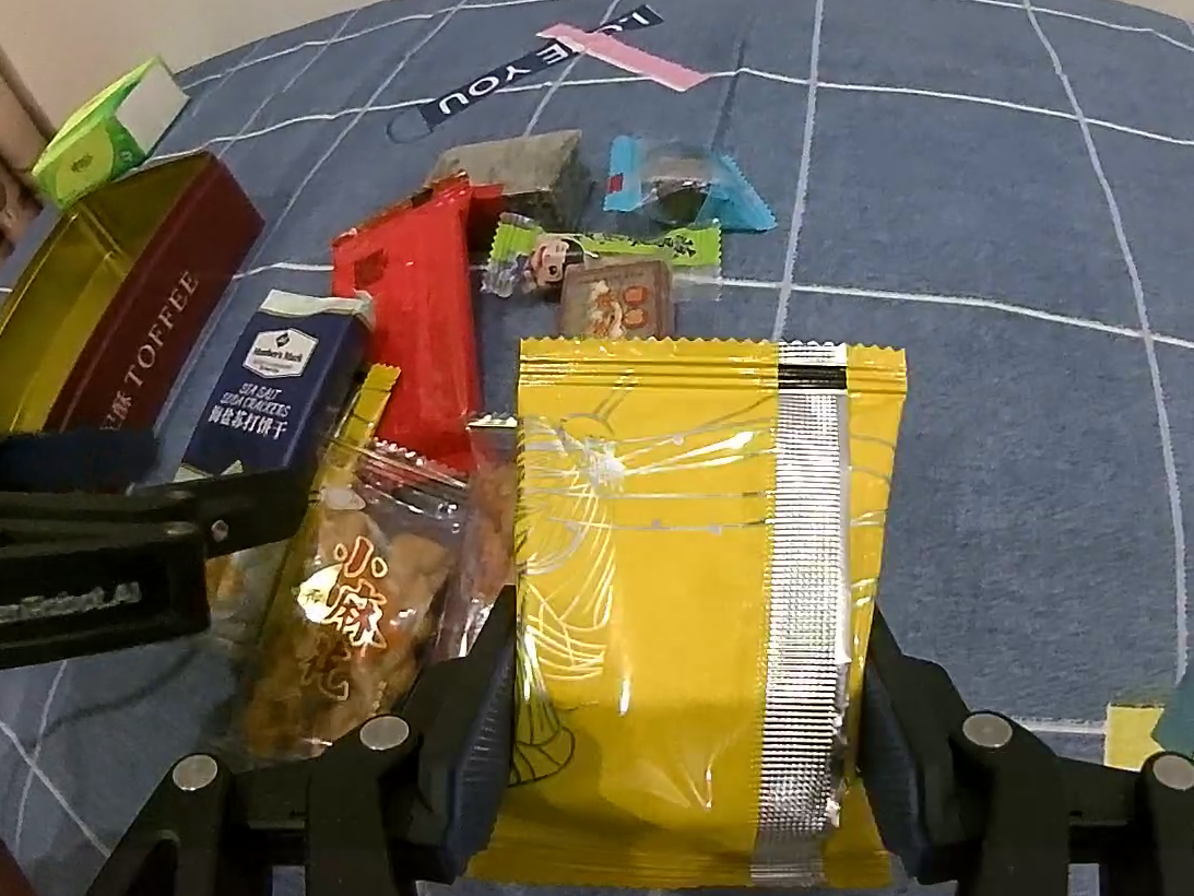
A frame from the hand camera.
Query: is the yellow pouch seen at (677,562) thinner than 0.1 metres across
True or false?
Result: True
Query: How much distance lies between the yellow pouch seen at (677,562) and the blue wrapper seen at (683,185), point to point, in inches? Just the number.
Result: 5.9
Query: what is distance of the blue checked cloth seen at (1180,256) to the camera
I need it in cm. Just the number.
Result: 20.1
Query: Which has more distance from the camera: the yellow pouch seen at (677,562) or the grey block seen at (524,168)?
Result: grey block
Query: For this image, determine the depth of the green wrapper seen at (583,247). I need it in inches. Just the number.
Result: 8.3
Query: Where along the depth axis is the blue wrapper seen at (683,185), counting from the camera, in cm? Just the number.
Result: 21.4
